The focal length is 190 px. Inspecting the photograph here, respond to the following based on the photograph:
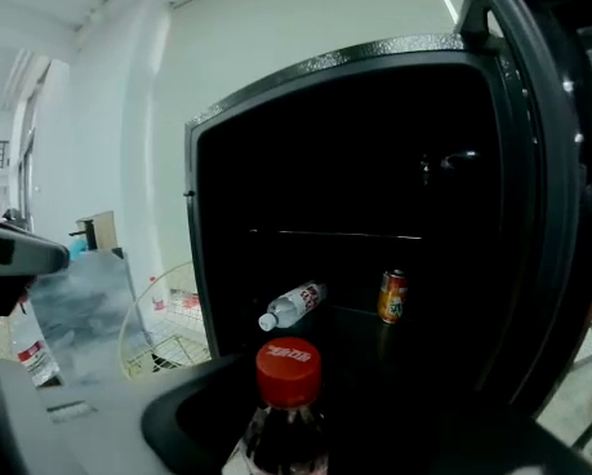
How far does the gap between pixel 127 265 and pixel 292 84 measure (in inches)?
45.33

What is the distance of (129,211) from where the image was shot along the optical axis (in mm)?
870

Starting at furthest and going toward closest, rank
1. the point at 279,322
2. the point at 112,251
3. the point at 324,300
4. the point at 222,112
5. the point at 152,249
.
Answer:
the point at 152,249, the point at 112,251, the point at 324,300, the point at 279,322, the point at 222,112

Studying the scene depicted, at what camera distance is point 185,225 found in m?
1.001

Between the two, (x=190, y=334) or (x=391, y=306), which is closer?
(x=391, y=306)

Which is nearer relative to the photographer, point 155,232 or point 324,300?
point 324,300

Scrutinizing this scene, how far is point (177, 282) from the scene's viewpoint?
107.7 centimetres

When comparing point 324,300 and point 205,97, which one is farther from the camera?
point 205,97

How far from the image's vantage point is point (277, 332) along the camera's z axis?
0.369 meters

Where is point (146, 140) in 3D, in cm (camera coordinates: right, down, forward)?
(-88.5, -60.5, 95.1)

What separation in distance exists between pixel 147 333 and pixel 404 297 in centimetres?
129.0

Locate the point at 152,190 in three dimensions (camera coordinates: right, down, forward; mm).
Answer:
(-852, -299, 1014)

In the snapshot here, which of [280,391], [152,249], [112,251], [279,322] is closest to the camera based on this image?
[280,391]

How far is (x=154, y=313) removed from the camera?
91.7cm

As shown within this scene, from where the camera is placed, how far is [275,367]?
0.266ft

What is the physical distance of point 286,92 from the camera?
17.6 centimetres

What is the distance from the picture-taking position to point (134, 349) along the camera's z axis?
0.791 meters

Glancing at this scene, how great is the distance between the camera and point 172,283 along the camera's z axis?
3.566 ft

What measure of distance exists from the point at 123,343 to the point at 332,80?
4.264 feet

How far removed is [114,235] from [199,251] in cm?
102.7

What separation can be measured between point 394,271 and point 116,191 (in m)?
1.275

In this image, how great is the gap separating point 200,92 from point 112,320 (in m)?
1.276

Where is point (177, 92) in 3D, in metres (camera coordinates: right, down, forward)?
(-0.676, -0.863, 0.908)
